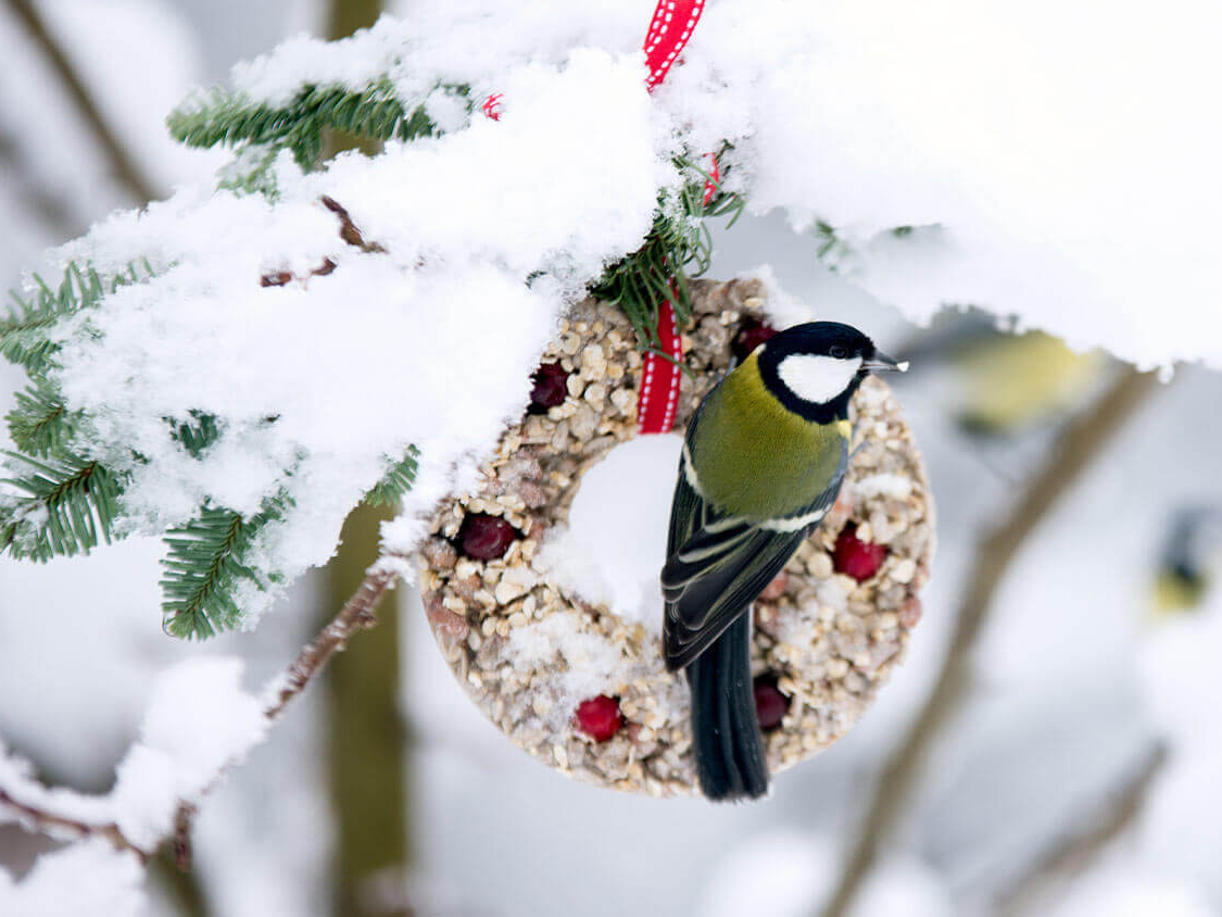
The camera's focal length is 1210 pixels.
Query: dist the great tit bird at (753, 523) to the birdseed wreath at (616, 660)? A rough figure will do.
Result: 59 mm
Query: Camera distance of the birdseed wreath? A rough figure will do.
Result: 352 mm
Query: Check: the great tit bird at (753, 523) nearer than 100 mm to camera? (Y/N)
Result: N
